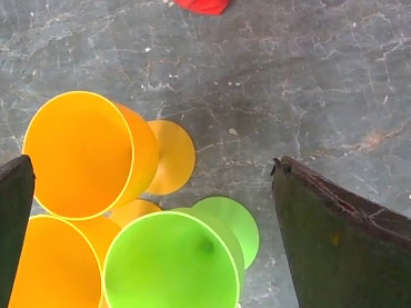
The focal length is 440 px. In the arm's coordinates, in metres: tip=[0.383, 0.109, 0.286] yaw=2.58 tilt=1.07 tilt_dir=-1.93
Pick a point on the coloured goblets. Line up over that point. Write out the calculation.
Coloured goblets: at (151, 171)
Going straight down, the gripper lands at: (250, 179)
Gap right in the image ≈ -0.055 m
Gap up in the image ≈ 0.004 m
Image right, in the arm's axes = (cos(yaw), sin(yaw)) = (cos(2.58), sin(2.58)) = (-0.846, 0.533)
Image up, in the arm's axes = (-sin(yaw), cos(yaw)) = (-0.533, -0.846)
Move = gap right · image right + gap up · image up = -0.055 · (-0.846, 0.533) + 0.004 · (-0.533, -0.846) = (0.044, -0.033) m
Goal = tip + move = (0.383, 0.109) + (0.044, -0.033) = (0.427, 0.076) m
Length of the move = √(0.044² + (-0.033)²) = 0.055 m
Lined up before moving (within 0.02 m)? 0.055 ≥ 0.02, so no
